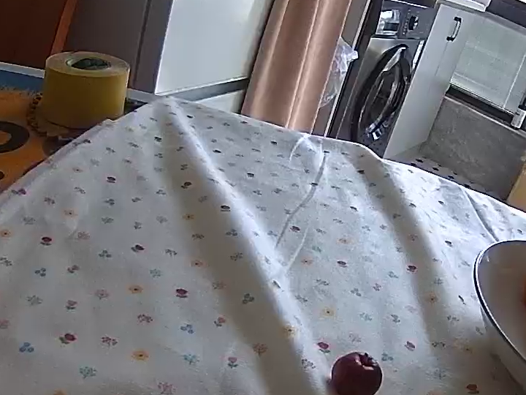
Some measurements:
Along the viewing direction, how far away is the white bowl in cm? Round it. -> Depth: 37 cm.
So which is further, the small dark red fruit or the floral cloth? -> I'd go with the floral cloth.
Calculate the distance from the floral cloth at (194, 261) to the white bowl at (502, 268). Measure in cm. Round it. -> 21 cm or so.
